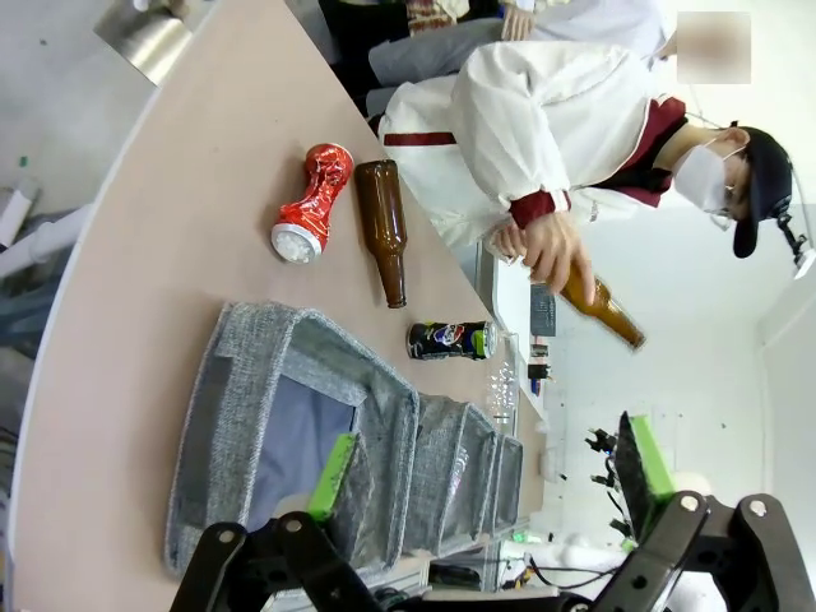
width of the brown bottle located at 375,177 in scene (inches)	2.1
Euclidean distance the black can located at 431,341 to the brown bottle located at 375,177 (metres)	0.263
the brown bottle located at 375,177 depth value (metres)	0.558
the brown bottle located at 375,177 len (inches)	7.5
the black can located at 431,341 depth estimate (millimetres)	696
